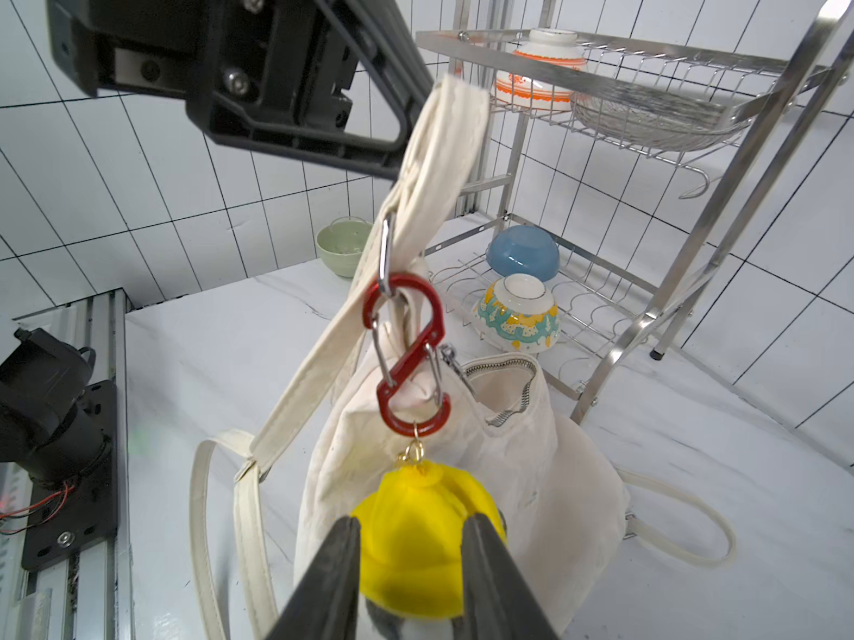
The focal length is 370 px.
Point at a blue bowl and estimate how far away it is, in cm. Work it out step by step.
Location: (525, 252)
Edge pixels: (489, 247), (558, 256)
Apparent size = sqrt((558 - 489)^2 + (256 - 247)^2) = 70 px
True size: about 10.3 cm
Depth = focal length * true size / apparent size = 370 * 10.3 / 70 = 54.4 cm
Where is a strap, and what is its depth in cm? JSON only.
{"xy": [637, 527], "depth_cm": 36.3}
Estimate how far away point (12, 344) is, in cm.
31.1
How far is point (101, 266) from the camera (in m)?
0.572
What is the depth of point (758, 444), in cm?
43.1
